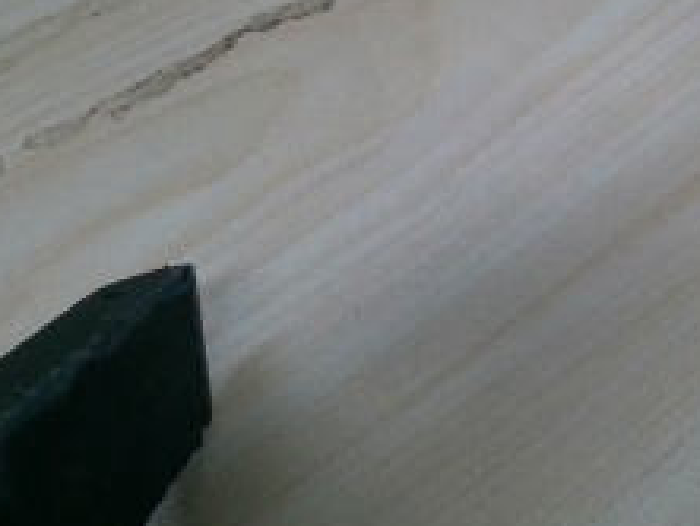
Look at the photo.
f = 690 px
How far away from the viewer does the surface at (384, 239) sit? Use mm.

Roughly 117 millimetres from the viewpoint.

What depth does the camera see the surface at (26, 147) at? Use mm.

Looks like 134 millimetres.

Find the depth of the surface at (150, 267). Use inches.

The surface at (150, 267) sits about 4.7 inches away.

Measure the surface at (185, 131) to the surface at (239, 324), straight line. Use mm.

They're about 39 millimetres apart.

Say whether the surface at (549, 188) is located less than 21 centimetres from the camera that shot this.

yes

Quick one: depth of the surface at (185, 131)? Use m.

I'd estimate 0.131 metres.

